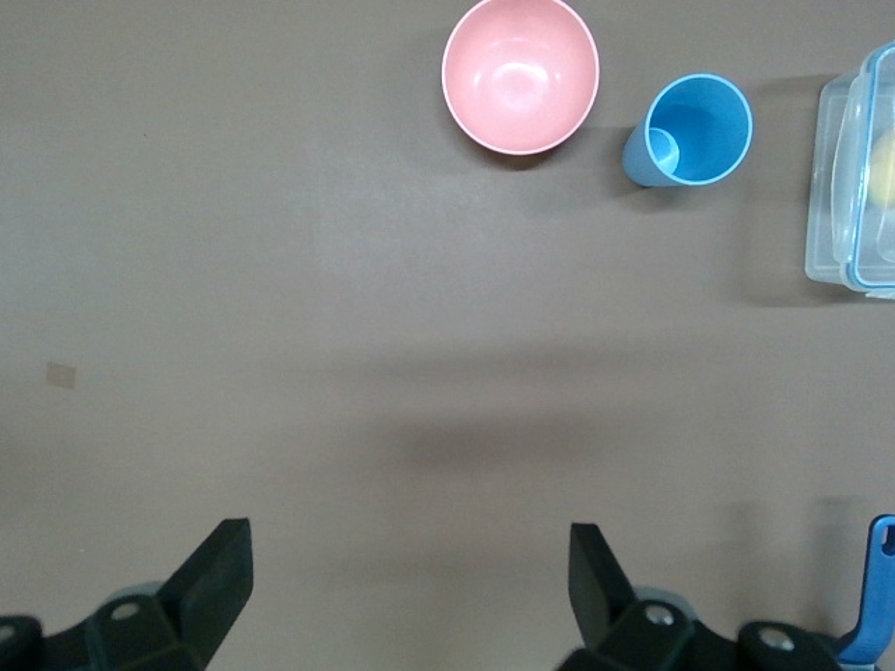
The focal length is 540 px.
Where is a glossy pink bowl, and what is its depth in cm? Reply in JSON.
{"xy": [520, 73], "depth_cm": 49.7}
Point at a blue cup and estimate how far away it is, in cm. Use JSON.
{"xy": [688, 133], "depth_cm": 48.8}
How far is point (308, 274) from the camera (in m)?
0.539
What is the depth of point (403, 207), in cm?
53.0
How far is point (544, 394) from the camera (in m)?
0.552
